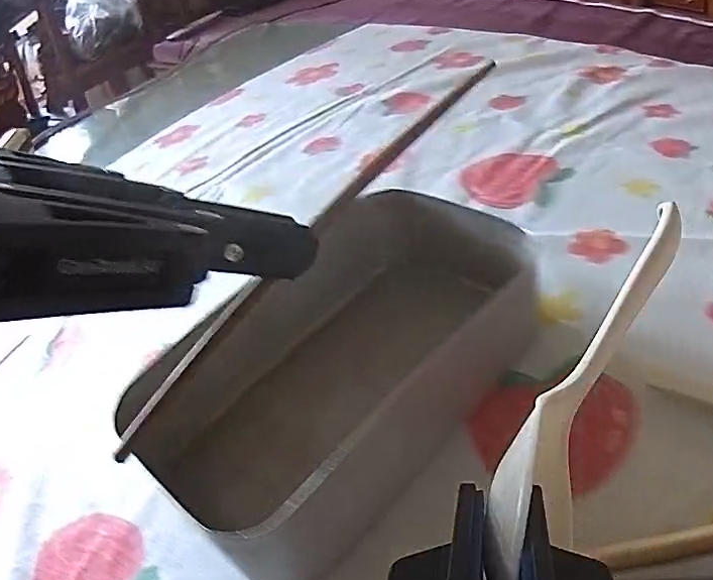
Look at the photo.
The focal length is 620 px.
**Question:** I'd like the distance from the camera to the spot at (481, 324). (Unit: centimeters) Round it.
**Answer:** ~27 cm.

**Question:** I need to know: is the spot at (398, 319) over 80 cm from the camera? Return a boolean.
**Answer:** False

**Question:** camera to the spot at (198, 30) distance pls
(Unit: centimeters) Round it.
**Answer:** ~159 cm.

